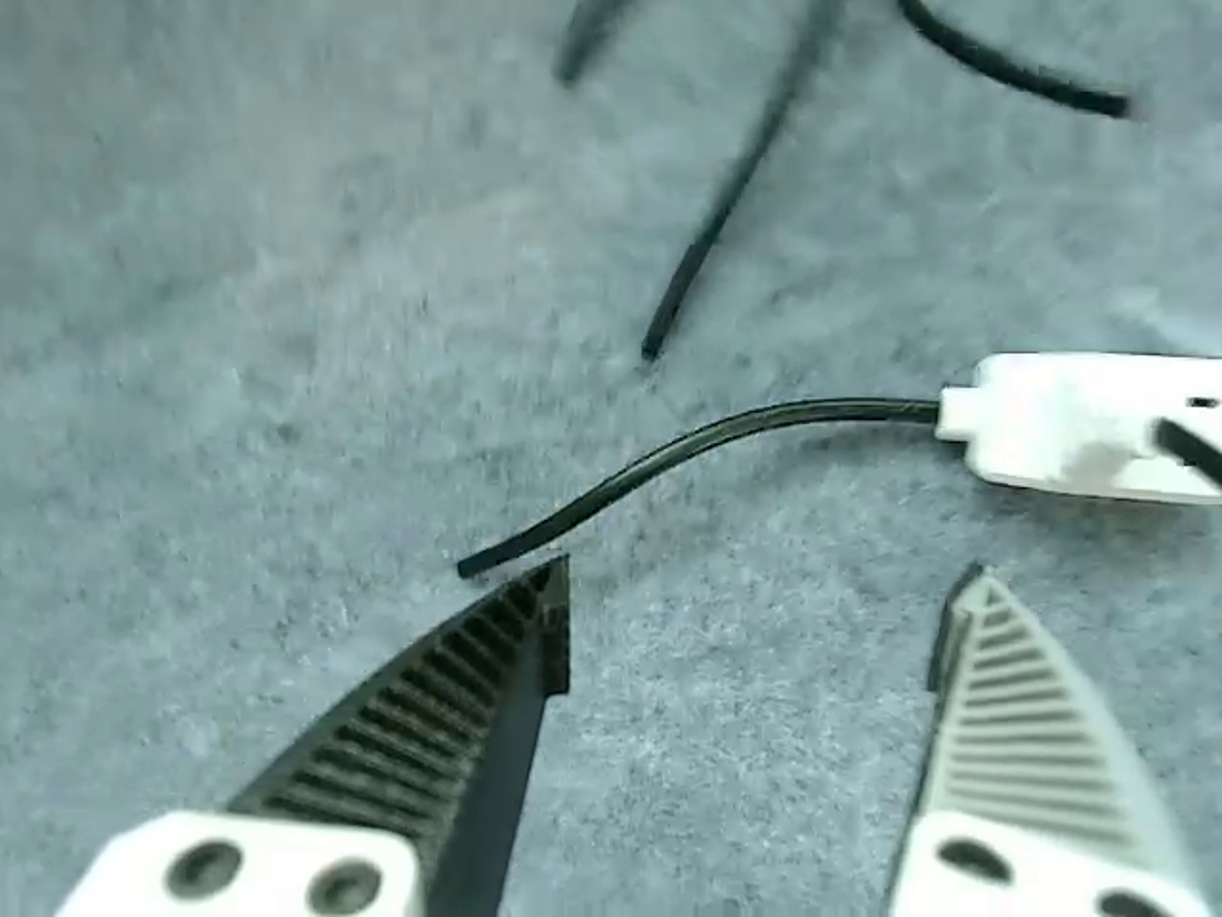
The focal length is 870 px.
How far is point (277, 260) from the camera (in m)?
0.23
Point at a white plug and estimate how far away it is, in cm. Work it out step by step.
Pixel: (1051, 421)
Opposite edges: (1078, 493), (1085, 354)
Span in the image = sqrt((1085 - 1078)**2 + (493 - 354)**2) = 139 px
Physical span ~ 2.9 cm
Depth = focal length * physical span / span in the image = 870 * 2.9 / 139 = 18.2 cm
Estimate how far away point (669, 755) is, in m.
0.22
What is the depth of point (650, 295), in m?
0.21
